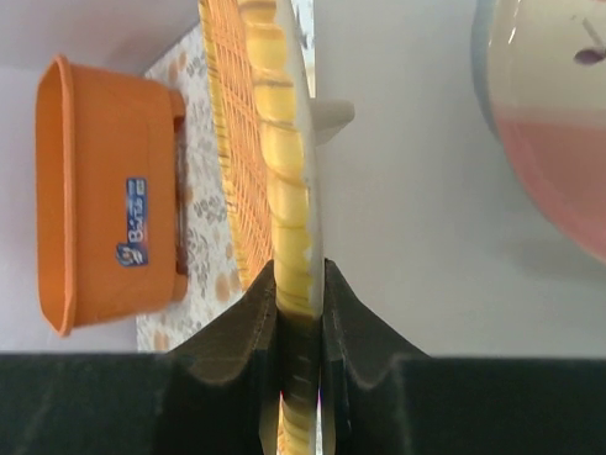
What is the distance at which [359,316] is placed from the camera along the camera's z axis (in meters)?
0.097

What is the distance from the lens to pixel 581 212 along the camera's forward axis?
0.702 feet

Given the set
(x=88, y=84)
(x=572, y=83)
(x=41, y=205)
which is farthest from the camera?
(x=41, y=205)

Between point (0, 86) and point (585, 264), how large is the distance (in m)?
0.927

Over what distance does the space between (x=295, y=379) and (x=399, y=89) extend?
186mm

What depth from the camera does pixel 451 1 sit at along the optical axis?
0.264 m

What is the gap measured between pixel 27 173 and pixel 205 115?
41.2cm

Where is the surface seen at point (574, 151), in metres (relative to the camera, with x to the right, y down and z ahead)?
(0.124, -0.035, 0.217)

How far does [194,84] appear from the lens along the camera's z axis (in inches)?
26.83

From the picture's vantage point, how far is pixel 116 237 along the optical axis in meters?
0.641

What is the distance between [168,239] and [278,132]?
0.629 metres

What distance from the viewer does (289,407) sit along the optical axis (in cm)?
11.9

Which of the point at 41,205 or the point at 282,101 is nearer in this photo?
the point at 282,101

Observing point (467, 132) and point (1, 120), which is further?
point (1, 120)

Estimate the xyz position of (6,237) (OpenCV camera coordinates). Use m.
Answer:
(-0.512, 0.017, 0.835)

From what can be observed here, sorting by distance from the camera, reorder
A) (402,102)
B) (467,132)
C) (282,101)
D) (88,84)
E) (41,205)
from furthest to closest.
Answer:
(41,205)
(88,84)
(467,132)
(402,102)
(282,101)

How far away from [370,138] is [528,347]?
6.45 inches

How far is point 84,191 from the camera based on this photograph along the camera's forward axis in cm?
61.1

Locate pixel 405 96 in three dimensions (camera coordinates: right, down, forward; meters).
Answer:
(0.055, -0.070, 0.256)

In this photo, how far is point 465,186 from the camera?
28.3 centimetres

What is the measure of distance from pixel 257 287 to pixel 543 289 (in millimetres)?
230

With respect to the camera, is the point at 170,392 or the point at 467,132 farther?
the point at 467,132

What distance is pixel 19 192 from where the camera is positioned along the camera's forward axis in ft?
2.772
